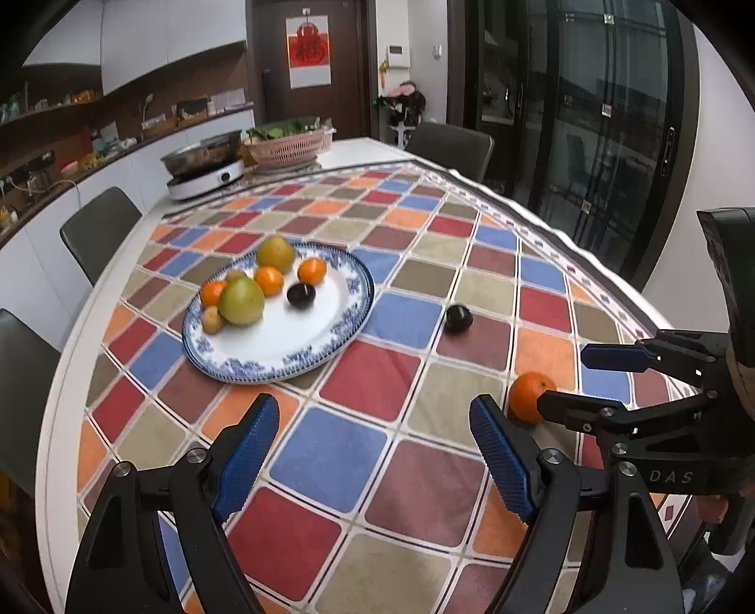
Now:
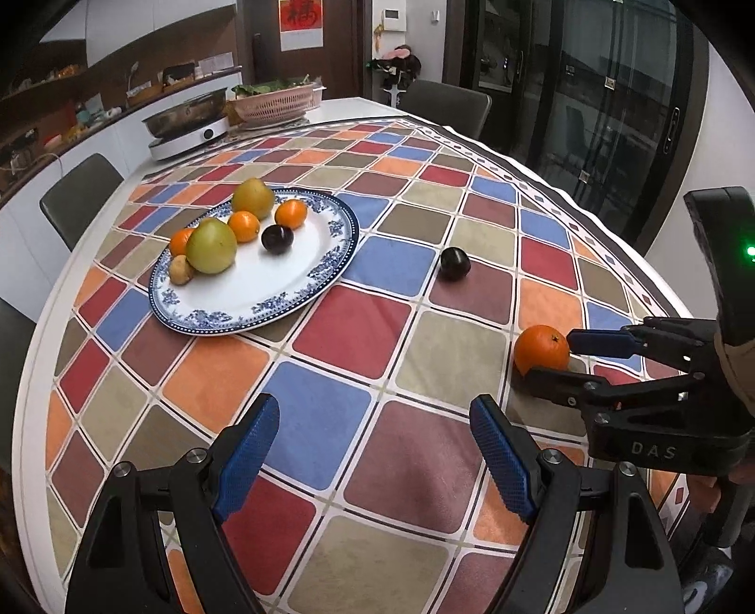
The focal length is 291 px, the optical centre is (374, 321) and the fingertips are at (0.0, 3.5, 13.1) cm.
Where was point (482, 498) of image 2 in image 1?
[481, 515]
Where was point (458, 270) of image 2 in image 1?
[461, 325]
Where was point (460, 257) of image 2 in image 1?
[463, 313]
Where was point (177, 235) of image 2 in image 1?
[206, 285]
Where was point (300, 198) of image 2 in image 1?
[319, 254]
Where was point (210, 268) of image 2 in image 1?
[240, 321]
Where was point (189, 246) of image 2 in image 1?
[222, 301]
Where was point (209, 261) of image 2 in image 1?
[240, 315]
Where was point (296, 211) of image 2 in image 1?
[316, 269]
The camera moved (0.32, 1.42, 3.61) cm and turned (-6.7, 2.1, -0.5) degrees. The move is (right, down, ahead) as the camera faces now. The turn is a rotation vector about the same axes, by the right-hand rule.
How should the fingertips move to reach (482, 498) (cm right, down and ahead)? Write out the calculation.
Match in image 1: (481, 515)
Lens distortion: too large to triangulate
Estimated depth ≈ 13.2 cm
Right of the camera ≈ 6.0 cm
Down from the camera ≈ 9.9 cm
Offset = (right, down, depth) - fingertips = (6.0, 9.9, 13.2) - (0.0, 3.5, 13.1) = (6.0, 6.4, 0.1) cm
Between the fingers? no
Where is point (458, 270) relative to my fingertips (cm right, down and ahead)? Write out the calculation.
Match in image 1: (461, 325)
Lens distortion: small
With the camera's turn undone = (461, 325) rotated by (6.7, -2.1, 0.5) degrees = (450, 292)
Disparity in y = 292 - 270 = 22 px
Pixels from centre = 292 - 321 = -29 px
Depth = (focal length · move down - pixels from centre · move ahead) / disparity = (291 · 1.42 - (-29) · 3.61) / 22 = (413.22 - (-104.69)) / 22 = 517.91 / 22 = 23.5 cm
Right of the camera ≈ 7.0 cm
Down from the camera ≈ -4.2 cm
Offset = (right, down, depth) - fingertips = (7.0, -4.2, 23.5) - (0.0, 3.5, 13.1) = (7.0, -7.7, 10.4) cm
Between the fingers? no
